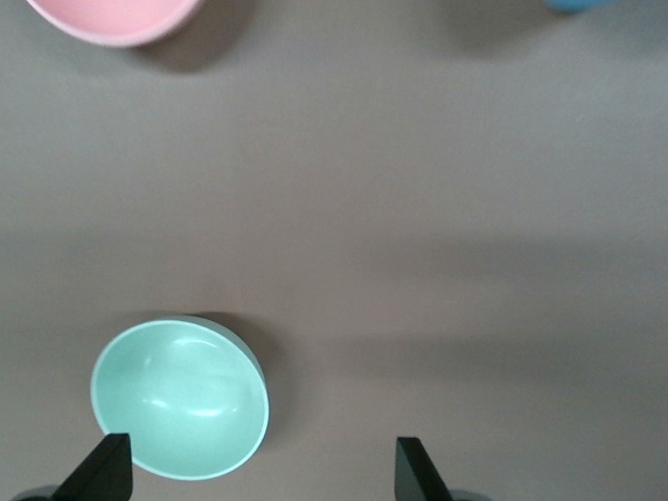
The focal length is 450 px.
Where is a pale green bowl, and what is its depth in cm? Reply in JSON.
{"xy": [179, 384], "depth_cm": 38.6}
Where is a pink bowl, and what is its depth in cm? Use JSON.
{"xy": [103, 22], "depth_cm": 29.2}
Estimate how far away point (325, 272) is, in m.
0.35
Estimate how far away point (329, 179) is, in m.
0.34
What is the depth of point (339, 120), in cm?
32.3
